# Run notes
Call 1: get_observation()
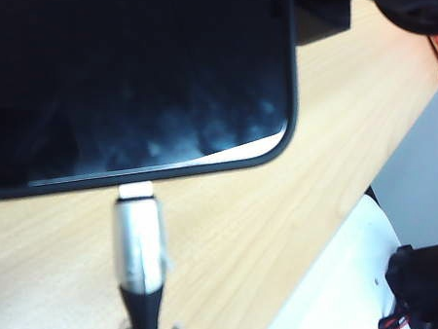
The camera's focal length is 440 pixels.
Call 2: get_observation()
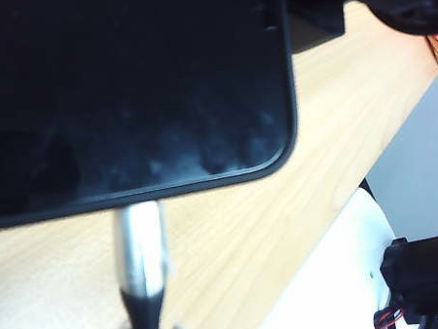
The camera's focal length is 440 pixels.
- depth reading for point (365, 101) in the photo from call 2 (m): 0.48
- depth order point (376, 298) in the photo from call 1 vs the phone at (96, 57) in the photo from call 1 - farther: point (376, 298) in the photo from call 1
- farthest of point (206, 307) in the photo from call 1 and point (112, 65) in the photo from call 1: point (206, 307) in the photo from call 1
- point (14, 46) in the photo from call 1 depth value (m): 0.07
